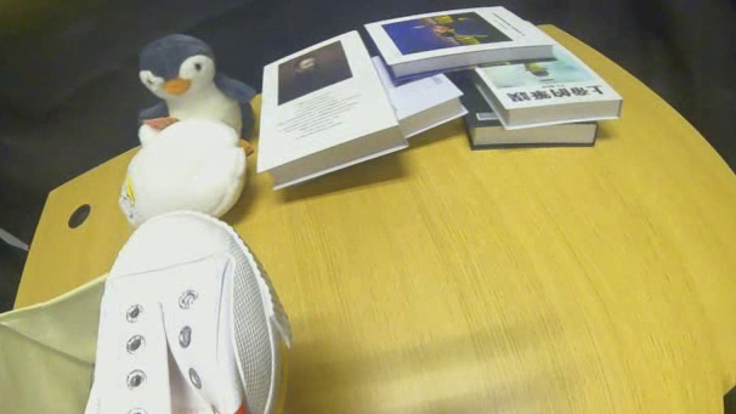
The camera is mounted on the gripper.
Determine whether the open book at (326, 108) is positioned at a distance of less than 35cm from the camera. No
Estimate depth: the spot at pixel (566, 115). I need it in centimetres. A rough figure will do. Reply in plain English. The depth is 43cm.
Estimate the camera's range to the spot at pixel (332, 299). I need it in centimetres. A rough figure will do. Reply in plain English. Maybe 39cm.
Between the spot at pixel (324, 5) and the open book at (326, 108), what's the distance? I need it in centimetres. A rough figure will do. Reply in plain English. I get 34cm.
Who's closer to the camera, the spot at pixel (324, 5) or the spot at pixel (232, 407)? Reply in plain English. The closer one is the spot at pixel (232, 407).
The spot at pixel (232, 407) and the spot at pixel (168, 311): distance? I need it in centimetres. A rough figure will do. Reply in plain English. Looks like 5cm.
